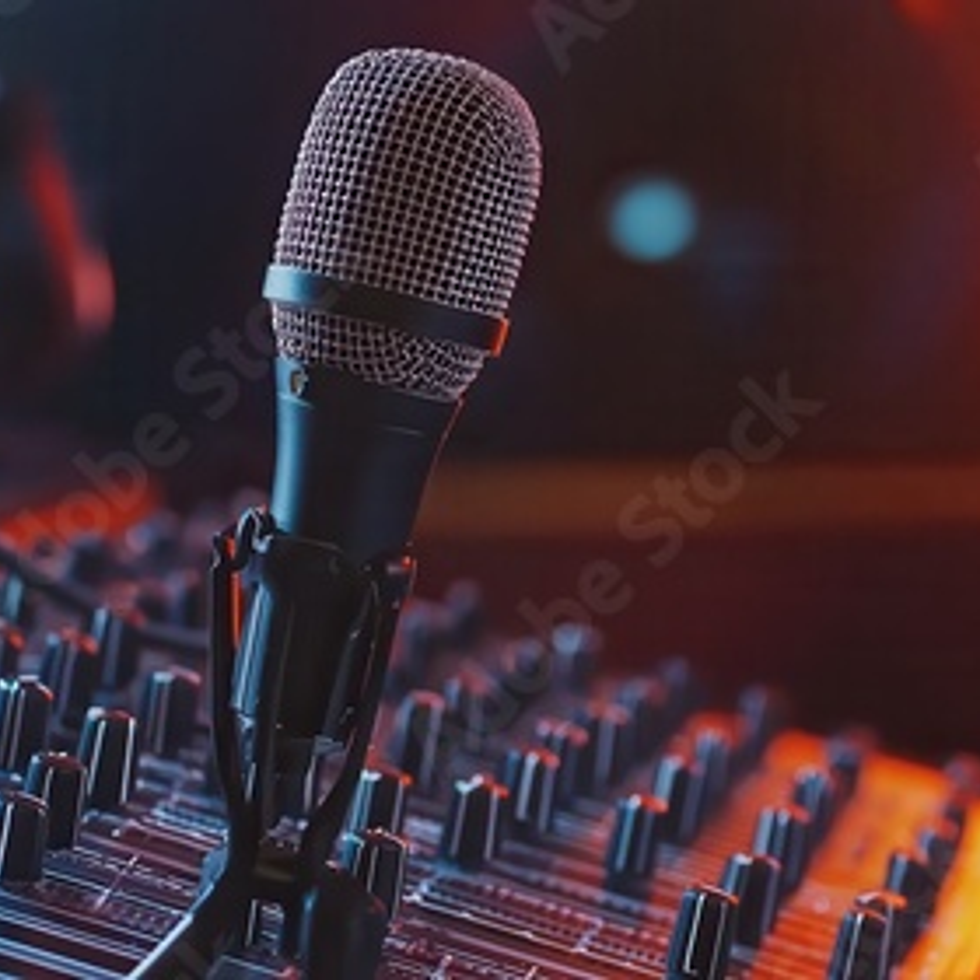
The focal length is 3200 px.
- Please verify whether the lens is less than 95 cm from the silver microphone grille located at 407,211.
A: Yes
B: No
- A
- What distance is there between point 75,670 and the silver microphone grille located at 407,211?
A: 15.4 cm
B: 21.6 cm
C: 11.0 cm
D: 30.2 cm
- B
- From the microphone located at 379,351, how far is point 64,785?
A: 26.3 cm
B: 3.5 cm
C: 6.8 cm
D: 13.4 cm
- D
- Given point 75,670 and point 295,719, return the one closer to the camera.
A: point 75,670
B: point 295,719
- B
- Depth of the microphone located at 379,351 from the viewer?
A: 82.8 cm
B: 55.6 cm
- B
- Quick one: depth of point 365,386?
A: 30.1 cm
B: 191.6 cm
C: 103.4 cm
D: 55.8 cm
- D
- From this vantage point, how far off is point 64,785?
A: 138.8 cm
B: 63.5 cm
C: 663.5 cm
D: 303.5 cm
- B
